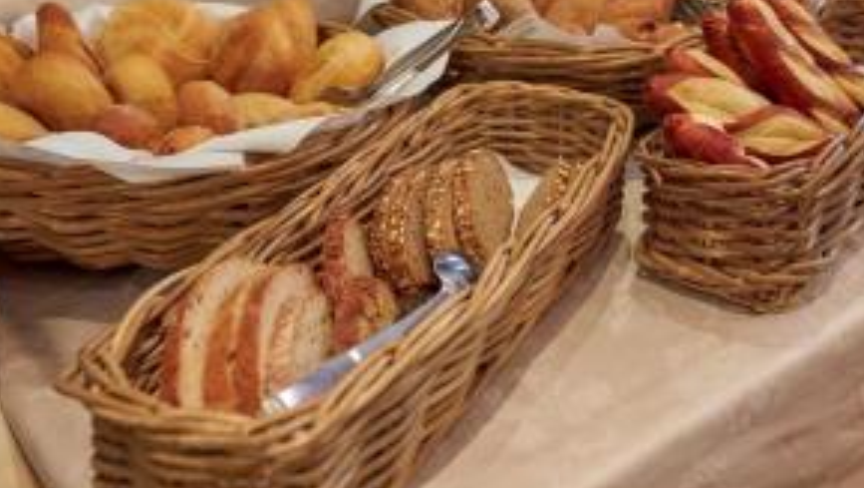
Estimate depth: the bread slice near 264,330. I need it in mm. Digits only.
1056
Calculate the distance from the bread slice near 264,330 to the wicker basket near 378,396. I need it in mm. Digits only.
94
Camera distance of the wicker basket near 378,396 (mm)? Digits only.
1002
